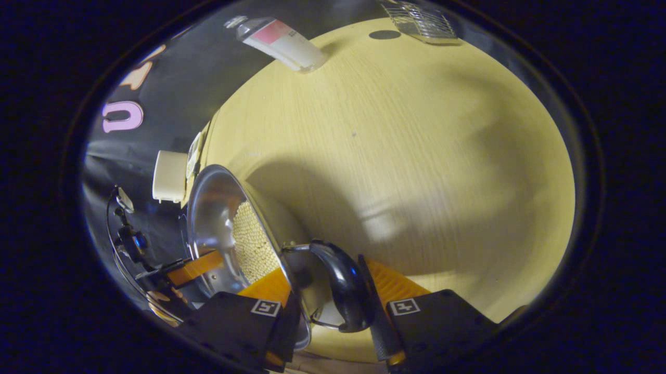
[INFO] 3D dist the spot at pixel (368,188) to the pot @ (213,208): 248 mm.
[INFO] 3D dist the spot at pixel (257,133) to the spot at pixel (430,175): 255 mm.
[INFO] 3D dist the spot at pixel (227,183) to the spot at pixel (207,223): 106 mm.
